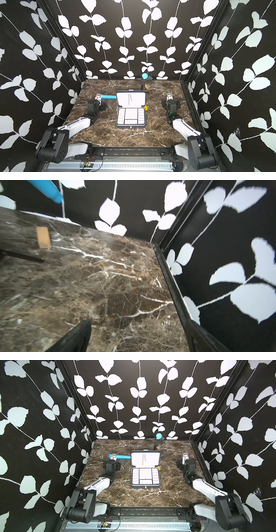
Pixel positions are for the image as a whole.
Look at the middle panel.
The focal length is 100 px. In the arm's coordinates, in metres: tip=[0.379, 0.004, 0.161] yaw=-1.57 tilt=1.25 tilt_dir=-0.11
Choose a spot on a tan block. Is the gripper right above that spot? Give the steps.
Tan block: at (43, 237)
Where the gripper would land: (113, 346)
Error right in the picture ≈ -0.242 m
Error up in the picture ≈ 0.217 m
Picture right, in the arm's axes = (cos(yaw), sin(yaw)) = (cos(-1.57), sin(-1.57)) = (0.001, -1.000)
Picture up, in the arm's axes = (-sin(yaw), cos(yaw)) = (1.000, 0.001)
Move = error right · picture right + error up · picture up = -0.242 · (0.001, -1.000) + 0.217 · (1.000, 0.001) = (0.217, 0.242) m
Goal = tip + move = (0.379, 0.004) + (0.217, 0.242) = (0.596, 0.246) m
Distance to move = √(0.217² + 0.242²) = 0.325 m
Lined up (within 0.02 m)? 0.325 ≥ 0.02, so no
